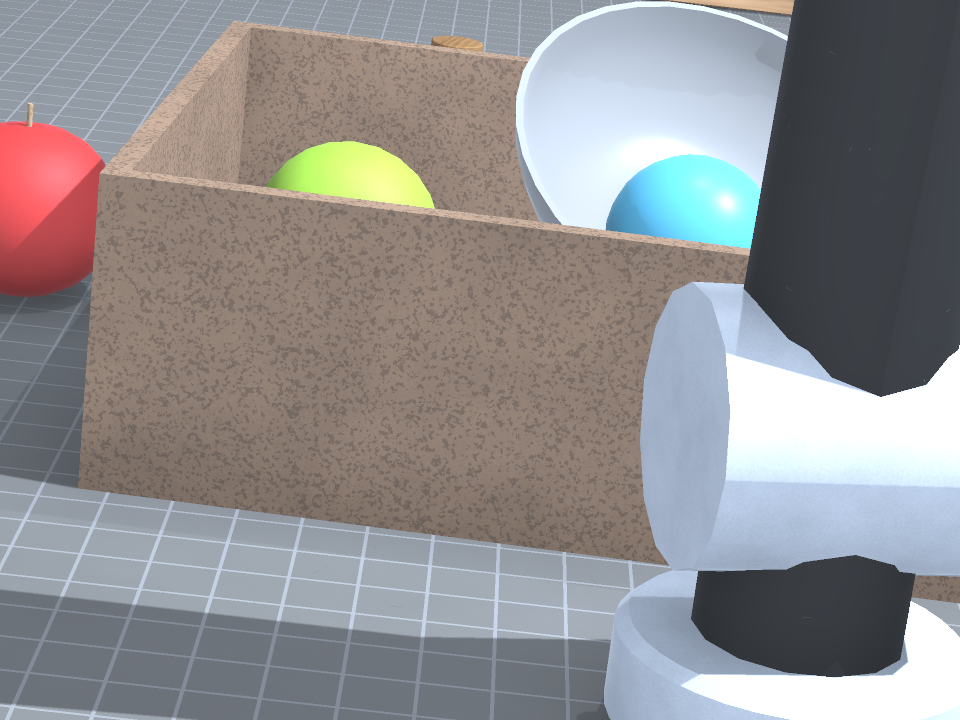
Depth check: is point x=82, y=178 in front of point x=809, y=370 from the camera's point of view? no
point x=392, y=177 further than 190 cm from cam no
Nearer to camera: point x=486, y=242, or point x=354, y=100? point x=486, y=242
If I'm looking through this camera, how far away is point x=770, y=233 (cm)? approx. 75 cm
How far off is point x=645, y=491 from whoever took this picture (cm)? approx. 81 cm
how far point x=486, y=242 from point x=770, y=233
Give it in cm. approx. 18 cm
